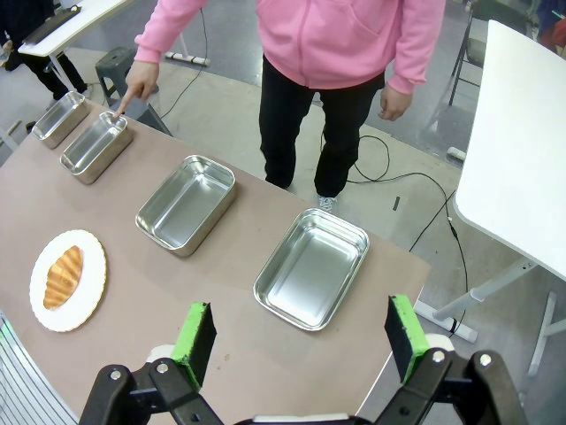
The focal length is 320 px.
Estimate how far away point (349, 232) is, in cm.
53.3
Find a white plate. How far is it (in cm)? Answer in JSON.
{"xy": [62, 319], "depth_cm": 50.6}
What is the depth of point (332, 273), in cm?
54.0
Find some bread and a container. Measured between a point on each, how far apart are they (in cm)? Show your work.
Bread: pixel (64, 274), depth ≈ 52.1 cm
Container: pixel (305, 279), depth ≈ 53.7 cm
Gap in the image plane ≈ 47.1 cm
Depth gap = 53.7 - 52.1 = 1.6 cm
Distance = sqrt(gap in the image plane^2 + depth gap^2) = sqrt(47.1^2 + 1.6^2) = 47.1 cm
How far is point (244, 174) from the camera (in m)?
0.649
